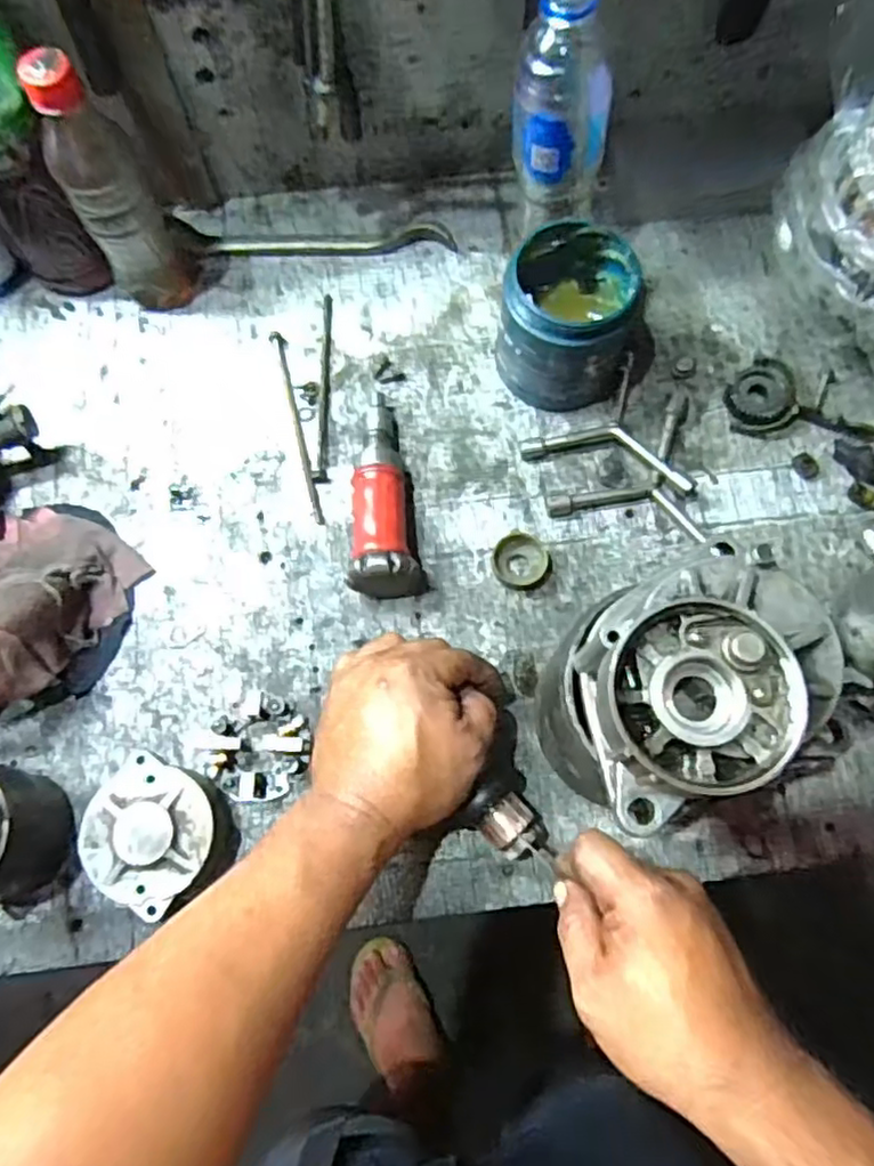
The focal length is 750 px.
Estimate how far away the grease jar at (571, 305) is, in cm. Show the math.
Edges: (570, 220), (570, 411)
Real size across the line of sight ≈ 13.9 cm
Size in pixels = 411 − 220 = 191 px
Distance from the camera = focal length × real size / size in pixels = 750 × 13.9 / 191 = 54.6 cm
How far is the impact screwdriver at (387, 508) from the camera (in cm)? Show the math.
Edges: (377, 392), (410, 597)
Real size across the line of sight ≈ 14.7 cm
Size in pixels = √((410 − 377)² + (597 − 392)²) = 208 px
Distance from the camera = focal length × real size / size in pixels = 750 × 14.7 / 208 = 53.0 cm
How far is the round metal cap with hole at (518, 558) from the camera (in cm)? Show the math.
Edges: (491, 560), (552, 560)
Real size across the line of sight ≈ 4.3 cm
Size in pixels = 552 − 491 = 61 px
Distance from the camera = focal length × real size / size in pixels = 750 × 4.3 / 61 = 52.9 cm
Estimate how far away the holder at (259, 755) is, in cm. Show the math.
Edges: (223, 792), (306, 716)
Real size across the line of sight ≈ 7.4 cm
Size in pixels = √((306 − 223)² + (792 − 716)²) = 113 px
Distance from the camera = focal length × real size / size in pixels = 750 × 7.4 / 113 = 49.1 cm
